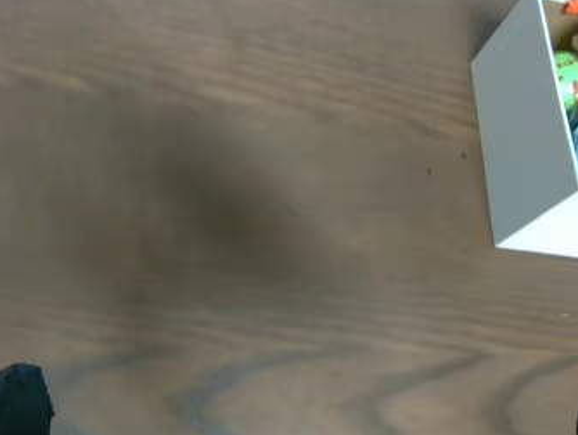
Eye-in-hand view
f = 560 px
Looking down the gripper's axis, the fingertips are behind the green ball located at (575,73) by 14.8 in.
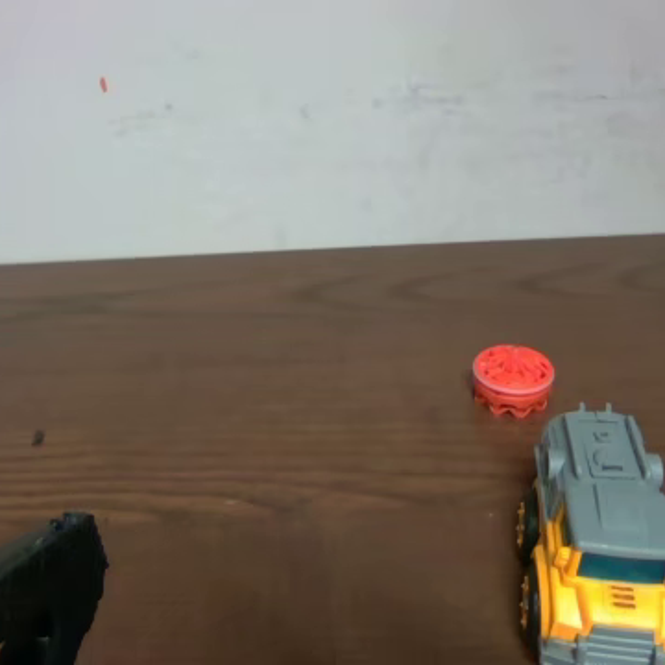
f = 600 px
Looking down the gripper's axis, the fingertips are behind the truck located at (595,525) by 3.9 in.
